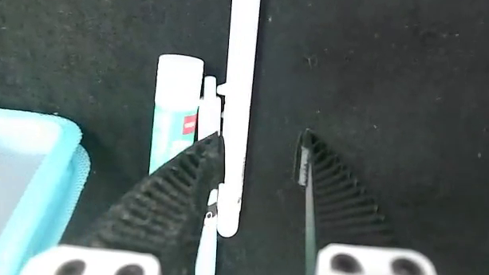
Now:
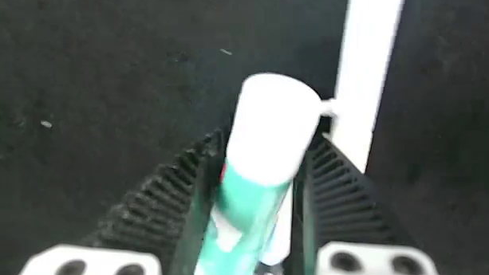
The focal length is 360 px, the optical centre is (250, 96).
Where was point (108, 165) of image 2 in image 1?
[110, 143]
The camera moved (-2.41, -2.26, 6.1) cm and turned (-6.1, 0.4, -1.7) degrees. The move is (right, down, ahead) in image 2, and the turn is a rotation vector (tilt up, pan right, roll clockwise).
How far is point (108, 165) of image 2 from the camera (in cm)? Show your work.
Match in image 1: (110, 143)
Lens distortion: small
Corrected for the turn = (110, 143) rotated by (6.1, -0.4, 1.7) degrees = (107, 100)
Parallax in y = 100 − 165 = -65 px
Pixels from centre = 100 − 96 = 4 px
Depth = (focal length × move down − pixels from centre × move ahead) ÷ parallax = (360 × (-2.26) − 4 × 6.1) ÷ (-65) = (-813.6 − 24.4) ÷ (-65) = -838 ÷ (-65) = 12.9 cm
